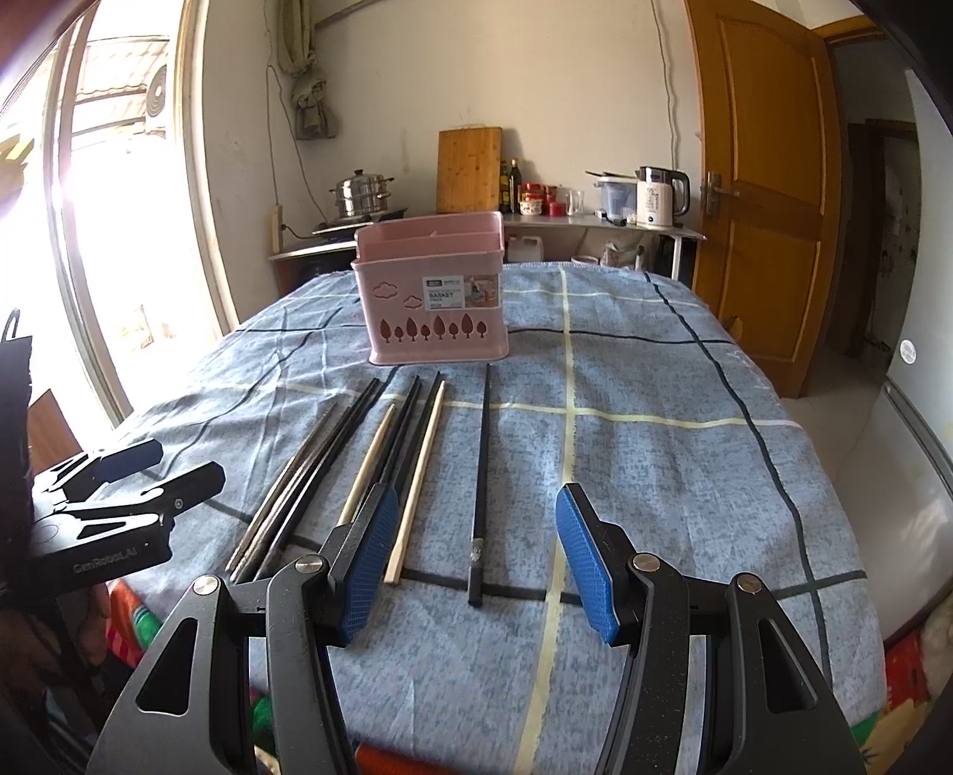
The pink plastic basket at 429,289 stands 5 inches high.
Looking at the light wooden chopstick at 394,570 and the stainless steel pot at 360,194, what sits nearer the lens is the light wooden chopstick.
